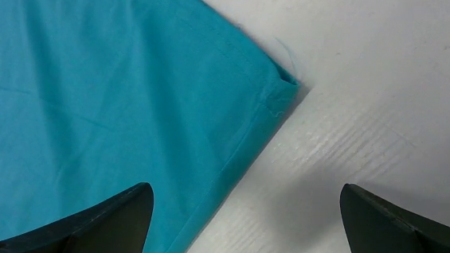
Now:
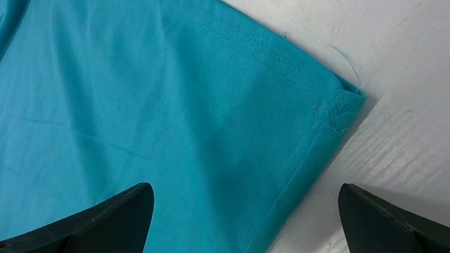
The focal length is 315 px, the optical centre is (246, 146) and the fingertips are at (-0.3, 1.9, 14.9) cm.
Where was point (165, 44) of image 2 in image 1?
[133, 24]
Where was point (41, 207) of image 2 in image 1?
[5, 171]
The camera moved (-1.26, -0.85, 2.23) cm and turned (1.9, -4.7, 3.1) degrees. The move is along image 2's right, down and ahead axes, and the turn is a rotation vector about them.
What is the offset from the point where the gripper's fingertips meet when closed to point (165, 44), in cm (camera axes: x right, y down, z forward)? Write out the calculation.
Match in image 1: (133, 24)
Lens distortion: small
Corrected for the turn = (133, 24) rotated by (-1.9, 4.7, -3.1) degrees = (157, 44)
Shift in x = 157 - 165 = -8 px, too small to triangulate
Estimated depth ≈ 22.0 cm
Right of the camera = (x - centre x) * depth / focal length = (165 - 246) * 22.0 / 315 = -5.7 cm
Down from the camera = (y - centre y) * depth / focal length = (44 - 146) * 22.0 / 315 = -7.1 cm
Offset = (right, down, depth) - fingertips = (-5.7, -7.1, 22.0) - (-0.3, 1.9, 14.9) = (-5.4, -9.0, 7.1) cm
Between the fingers? no
